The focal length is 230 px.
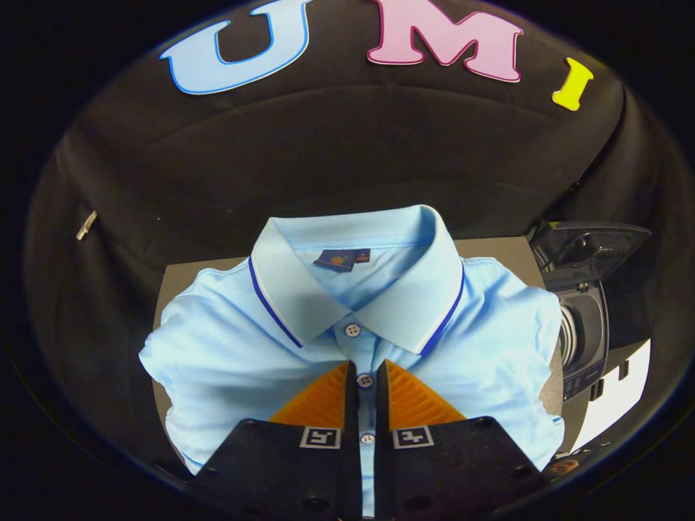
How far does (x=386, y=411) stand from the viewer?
0.081m

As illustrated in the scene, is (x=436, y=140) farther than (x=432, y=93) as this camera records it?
Yes

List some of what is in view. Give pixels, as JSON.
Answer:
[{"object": "shirt", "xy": [242, 348]}, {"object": "bench", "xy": [187, 277]}]

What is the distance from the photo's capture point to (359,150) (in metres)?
0.537

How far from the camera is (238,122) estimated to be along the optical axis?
406 millimetres

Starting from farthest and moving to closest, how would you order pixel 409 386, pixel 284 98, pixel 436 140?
1. pixel 436 140
2. pixel 284 98
3. pixel 409 386

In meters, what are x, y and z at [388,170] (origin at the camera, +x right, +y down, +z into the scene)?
(0.108, -0.289, 0.598)

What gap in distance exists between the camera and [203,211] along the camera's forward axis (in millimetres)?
656

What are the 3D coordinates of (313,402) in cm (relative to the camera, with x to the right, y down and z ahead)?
(-1.8, 7.8, 9.1)

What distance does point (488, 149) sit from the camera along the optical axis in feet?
1.693

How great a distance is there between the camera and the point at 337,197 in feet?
2.228

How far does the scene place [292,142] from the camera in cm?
49.8

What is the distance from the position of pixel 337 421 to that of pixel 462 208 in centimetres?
83.6

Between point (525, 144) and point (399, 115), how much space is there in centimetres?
42.6

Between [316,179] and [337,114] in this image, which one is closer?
[337,114]

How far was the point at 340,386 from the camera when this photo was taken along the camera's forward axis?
0.108 meters

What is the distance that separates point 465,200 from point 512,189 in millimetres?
208

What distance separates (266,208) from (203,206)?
223mm
